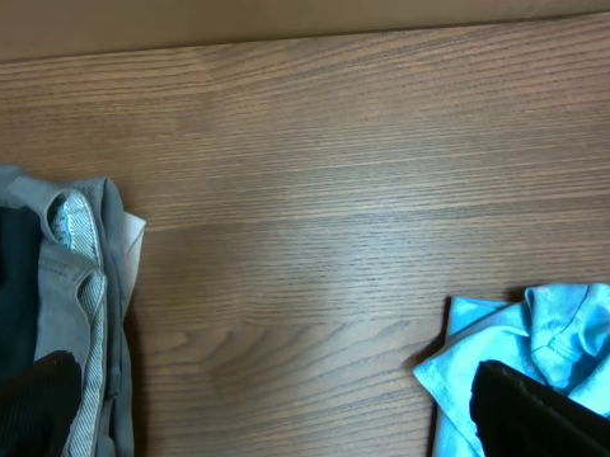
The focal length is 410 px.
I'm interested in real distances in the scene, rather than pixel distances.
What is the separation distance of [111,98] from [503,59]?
0.353m

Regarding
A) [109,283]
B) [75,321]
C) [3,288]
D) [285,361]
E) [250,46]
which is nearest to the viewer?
[3,288]

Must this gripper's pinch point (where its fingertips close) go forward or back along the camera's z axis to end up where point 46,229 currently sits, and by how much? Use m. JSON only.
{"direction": "forward", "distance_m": 0.157}

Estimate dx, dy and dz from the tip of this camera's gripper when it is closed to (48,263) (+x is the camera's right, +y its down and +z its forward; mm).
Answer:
(-156, -12, 157)

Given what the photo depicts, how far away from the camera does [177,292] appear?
1.130 ft

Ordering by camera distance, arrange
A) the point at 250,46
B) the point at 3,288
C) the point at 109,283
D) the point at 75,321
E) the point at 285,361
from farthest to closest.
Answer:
1. the point at 250,46
2. the point at 285,361
3. the point at 109,283
4. the point at 75,321
5. the point at 3,288

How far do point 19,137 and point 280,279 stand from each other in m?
0.267

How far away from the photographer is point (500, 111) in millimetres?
373

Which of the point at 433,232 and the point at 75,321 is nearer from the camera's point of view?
the point at 75,321

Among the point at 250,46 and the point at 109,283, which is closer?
the point at 109,283

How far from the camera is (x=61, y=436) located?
85mm

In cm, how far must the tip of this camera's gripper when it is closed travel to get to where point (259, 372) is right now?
26.2

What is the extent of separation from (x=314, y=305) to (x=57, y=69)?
12.38 inches

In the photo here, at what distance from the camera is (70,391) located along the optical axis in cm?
8.9

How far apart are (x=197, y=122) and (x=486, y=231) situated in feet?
0.876

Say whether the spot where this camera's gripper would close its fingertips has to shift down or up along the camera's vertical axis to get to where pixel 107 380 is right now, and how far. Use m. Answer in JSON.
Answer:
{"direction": "down", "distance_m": 0.075}

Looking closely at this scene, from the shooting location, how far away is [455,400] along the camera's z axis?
327 mm

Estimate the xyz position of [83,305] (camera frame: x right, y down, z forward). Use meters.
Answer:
(-0.148, 0.051, 0.265)

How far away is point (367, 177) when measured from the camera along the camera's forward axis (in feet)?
1.186

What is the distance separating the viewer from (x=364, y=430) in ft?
1.112

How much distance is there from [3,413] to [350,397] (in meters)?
0.308

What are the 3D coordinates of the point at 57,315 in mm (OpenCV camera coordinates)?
(-164, 58, 262)

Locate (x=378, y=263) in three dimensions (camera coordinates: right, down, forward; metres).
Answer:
(0.061, 0.030, 0.354)

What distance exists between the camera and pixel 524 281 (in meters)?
0.357

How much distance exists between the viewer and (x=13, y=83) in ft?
1.174

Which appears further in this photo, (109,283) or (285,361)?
(285,361)

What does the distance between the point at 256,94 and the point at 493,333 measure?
280mm
